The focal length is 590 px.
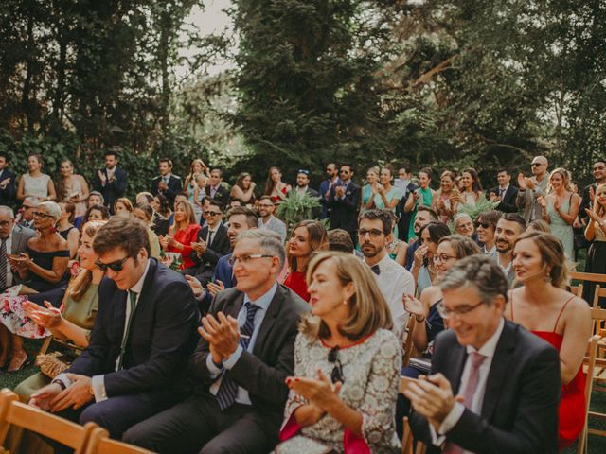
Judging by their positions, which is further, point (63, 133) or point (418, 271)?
point (63, 133)

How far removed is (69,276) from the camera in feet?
20.5

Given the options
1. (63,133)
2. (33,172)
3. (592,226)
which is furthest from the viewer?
(63,133)

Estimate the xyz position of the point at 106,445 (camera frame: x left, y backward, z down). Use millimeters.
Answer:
(709, -2143, 791)

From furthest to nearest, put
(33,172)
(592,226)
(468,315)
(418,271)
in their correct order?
(33,172), (592,226), (418,271), (468,315)

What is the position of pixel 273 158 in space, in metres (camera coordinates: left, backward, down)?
(0.69, -13.77, -1.59)

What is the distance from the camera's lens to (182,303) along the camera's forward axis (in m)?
3.36

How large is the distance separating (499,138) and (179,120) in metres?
8.75

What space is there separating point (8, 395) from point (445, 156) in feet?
47.2

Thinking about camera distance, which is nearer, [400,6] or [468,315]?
[468,315]

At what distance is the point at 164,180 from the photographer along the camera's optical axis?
11.0 m

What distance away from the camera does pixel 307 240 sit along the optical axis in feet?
15.9

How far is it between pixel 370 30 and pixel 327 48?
1.40 m

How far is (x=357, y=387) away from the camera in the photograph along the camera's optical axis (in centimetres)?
254

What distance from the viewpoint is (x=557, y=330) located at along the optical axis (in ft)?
10.0

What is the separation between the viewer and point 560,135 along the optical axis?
13.7 meters

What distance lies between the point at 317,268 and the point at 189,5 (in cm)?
1368

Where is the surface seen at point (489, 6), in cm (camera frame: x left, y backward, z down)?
(-471, -1502, -560)

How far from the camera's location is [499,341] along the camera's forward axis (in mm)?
2352

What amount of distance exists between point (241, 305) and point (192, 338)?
15.5 inches

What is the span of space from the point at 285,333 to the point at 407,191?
7570 mm

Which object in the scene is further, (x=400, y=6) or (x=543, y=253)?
(x=400, y=6)

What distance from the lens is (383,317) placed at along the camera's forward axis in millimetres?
2707
